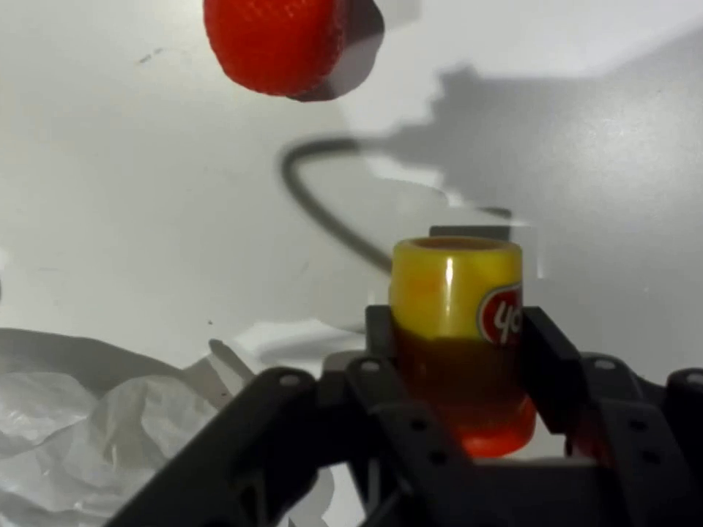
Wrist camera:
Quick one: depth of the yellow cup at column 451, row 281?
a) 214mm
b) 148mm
b
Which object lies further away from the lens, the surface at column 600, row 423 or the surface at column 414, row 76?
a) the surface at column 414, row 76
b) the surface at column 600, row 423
a
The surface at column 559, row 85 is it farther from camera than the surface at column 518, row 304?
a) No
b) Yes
b
